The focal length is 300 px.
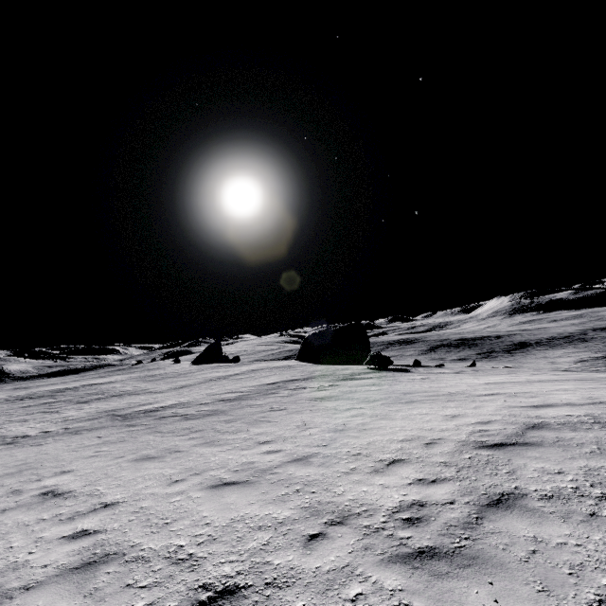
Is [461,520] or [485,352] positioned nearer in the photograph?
[461,520]

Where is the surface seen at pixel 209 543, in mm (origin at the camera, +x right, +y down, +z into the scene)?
(-1307, 3364, 4246)

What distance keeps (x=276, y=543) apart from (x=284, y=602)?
3.33 feet

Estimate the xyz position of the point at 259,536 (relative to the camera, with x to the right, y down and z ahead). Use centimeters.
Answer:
(-61, 328, 426)

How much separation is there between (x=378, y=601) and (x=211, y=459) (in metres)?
6.08

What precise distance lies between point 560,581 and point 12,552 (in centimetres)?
733

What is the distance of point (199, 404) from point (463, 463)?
624 inches

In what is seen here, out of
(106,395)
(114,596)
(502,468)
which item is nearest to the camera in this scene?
(114,596)

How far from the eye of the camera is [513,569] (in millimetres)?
3150

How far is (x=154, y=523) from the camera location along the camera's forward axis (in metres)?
5.02

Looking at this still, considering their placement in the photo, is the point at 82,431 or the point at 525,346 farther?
the point at 525,346

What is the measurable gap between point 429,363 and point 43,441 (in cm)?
5944

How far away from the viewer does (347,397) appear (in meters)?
14.9

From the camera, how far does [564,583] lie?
292 centimetres

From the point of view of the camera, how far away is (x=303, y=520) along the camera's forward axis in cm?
454

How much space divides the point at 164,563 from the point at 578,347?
85.8 metres

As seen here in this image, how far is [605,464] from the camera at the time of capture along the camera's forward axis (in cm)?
518

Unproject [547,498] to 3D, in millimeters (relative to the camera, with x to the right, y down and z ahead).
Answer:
(3509, 2803, 4344)

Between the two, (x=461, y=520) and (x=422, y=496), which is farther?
(x=422, y=496)

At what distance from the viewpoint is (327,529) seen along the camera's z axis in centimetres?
423

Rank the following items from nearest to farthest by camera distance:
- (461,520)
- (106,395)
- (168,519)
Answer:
(461,520), (168,519), (106,395)

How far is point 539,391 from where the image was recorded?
38.8 feet

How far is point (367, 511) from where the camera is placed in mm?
4555
